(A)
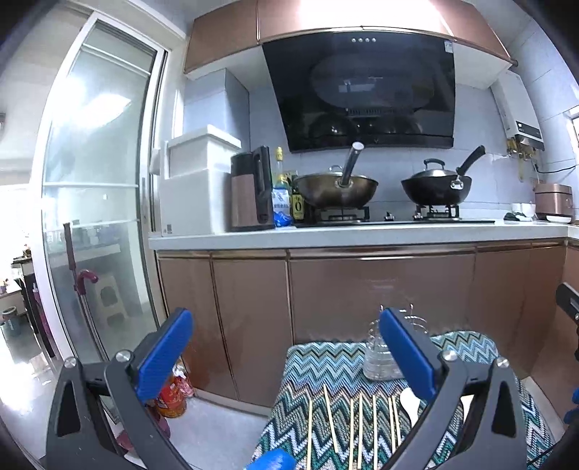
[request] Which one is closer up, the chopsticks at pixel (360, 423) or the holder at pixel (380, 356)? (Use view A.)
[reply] chopsticks
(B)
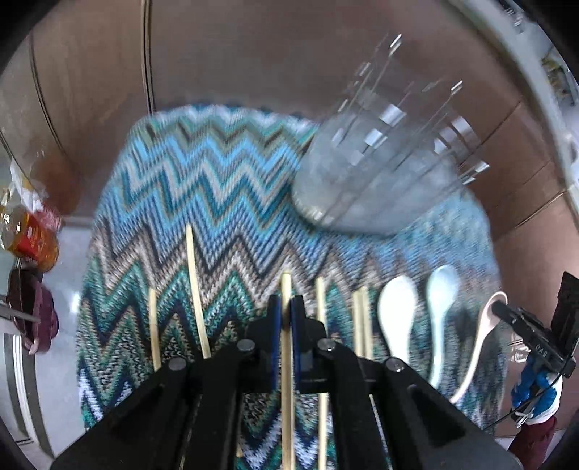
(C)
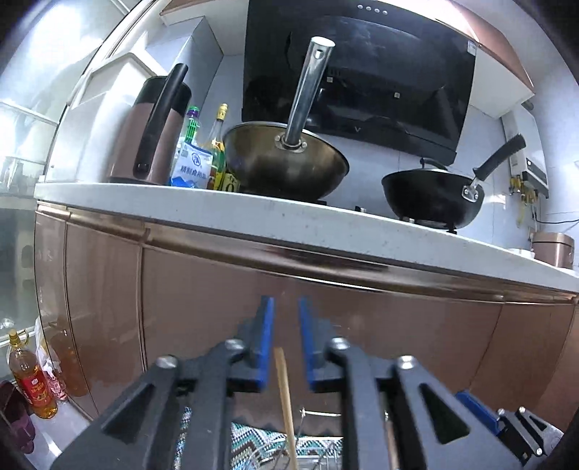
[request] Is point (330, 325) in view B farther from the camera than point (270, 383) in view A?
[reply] no
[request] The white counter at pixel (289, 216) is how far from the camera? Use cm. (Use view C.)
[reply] 23.7
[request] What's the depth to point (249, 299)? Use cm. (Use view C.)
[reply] 25.3
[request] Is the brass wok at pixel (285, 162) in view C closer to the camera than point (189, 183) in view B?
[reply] no
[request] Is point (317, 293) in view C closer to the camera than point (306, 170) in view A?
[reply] yes
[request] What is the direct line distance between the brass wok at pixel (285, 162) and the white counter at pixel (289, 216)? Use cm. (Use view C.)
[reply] 23.9
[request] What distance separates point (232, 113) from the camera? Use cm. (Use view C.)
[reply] 83.4
